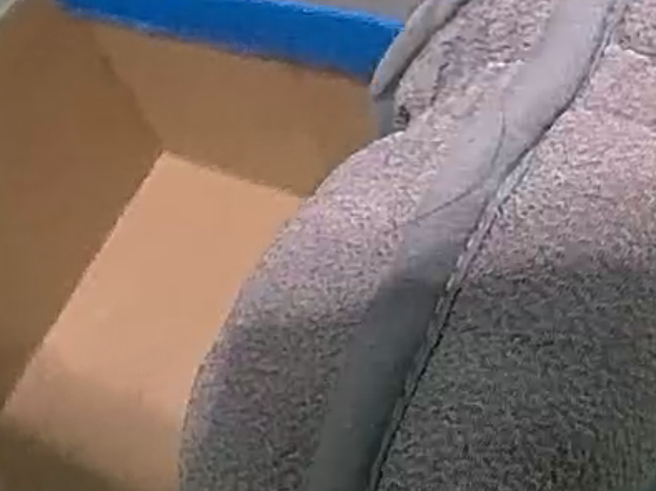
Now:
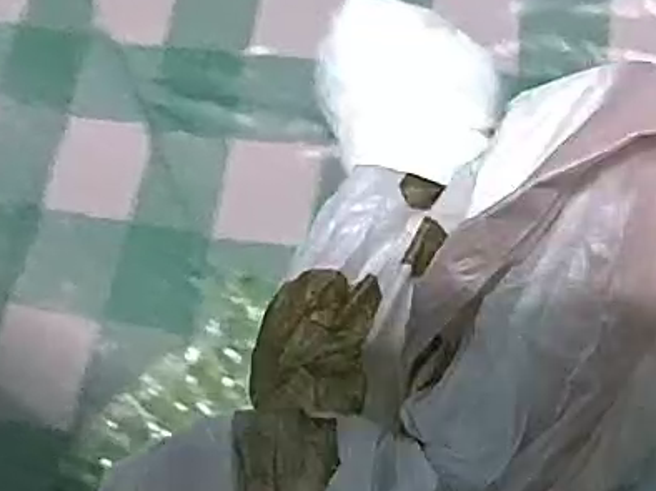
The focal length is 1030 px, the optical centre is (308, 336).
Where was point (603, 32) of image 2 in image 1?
out of view
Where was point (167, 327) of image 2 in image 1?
out of view
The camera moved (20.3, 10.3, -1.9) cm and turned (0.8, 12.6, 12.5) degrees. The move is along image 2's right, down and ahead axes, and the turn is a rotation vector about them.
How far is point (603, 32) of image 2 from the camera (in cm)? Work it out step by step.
Match in image 1: out of view, so can't triangulate
Depth by eye ≈ 31.8 cm
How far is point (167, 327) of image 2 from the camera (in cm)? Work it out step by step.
Match in image 1: out of view, so can't triangulate
Depth by eye ≈ 30.4 cm
